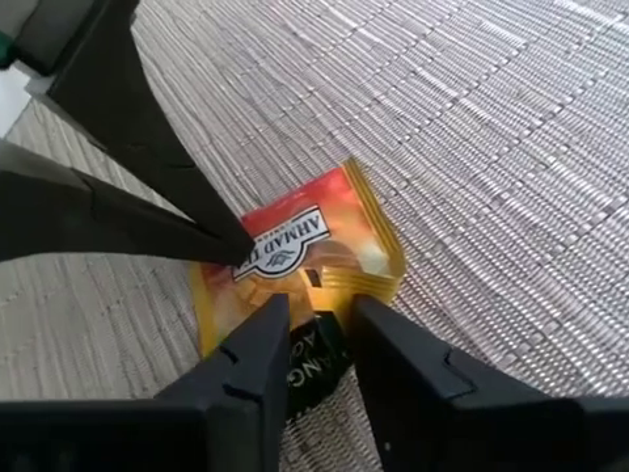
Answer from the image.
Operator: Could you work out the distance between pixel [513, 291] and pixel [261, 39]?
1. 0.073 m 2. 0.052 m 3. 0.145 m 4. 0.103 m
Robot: 3. 0.145 m
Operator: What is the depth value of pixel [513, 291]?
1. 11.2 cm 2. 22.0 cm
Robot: 1. 11.2 cm
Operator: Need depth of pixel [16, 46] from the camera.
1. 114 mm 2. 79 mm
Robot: 2. 79 mm
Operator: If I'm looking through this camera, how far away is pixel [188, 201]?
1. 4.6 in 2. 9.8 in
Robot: 1. 4.6 in
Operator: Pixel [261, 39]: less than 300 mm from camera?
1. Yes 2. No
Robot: 1. Yes
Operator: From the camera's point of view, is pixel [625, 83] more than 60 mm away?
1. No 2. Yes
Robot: 2. Yes
